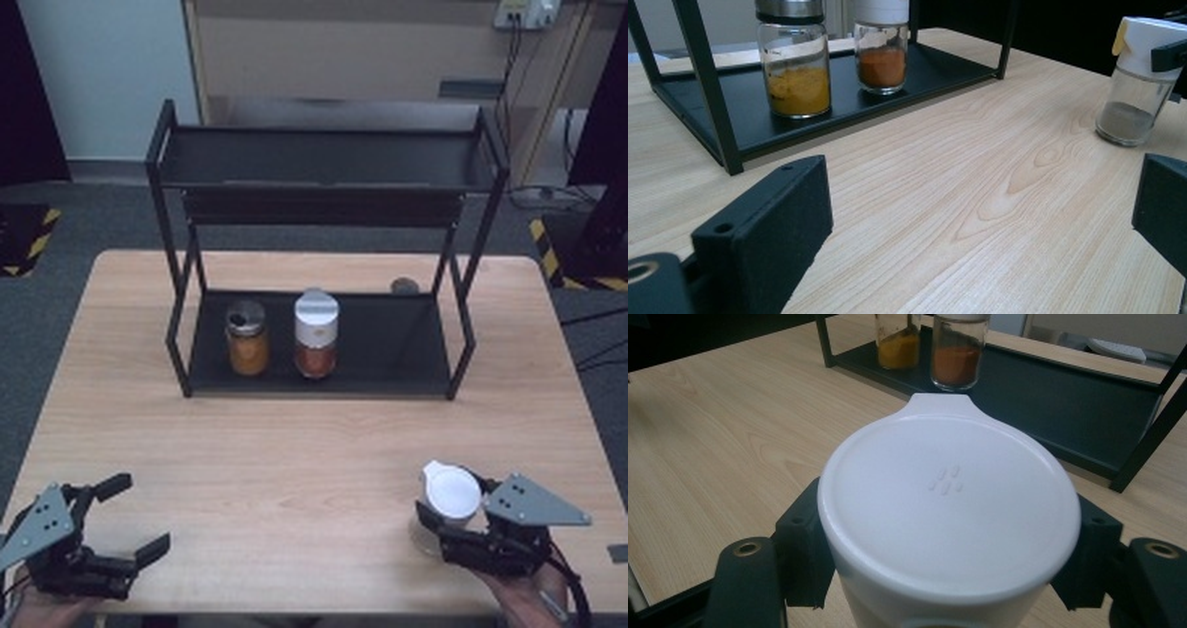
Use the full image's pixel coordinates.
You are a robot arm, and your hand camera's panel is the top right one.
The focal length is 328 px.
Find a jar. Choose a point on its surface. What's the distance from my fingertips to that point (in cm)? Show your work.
Where the fingertips would meet: pixel (974, 169), depth ≈ 11.4 cm
Jar: pixel (1144, 80), depth ≈ 34.3 cm
Ahead = object depth − fingertip depth = 34.3 − 11.4 = 22.9 cm
Right of the fingertips ≈ 20.0 cm
Down from the fingertips ≈ -7.9 cm
Distance = √(ahead² + right² + down²) = √(22.9² + 20.0² + (-7.9)²) = 31.4 cm
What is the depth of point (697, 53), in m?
0.21
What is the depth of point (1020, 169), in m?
0.32
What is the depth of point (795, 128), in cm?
31.6
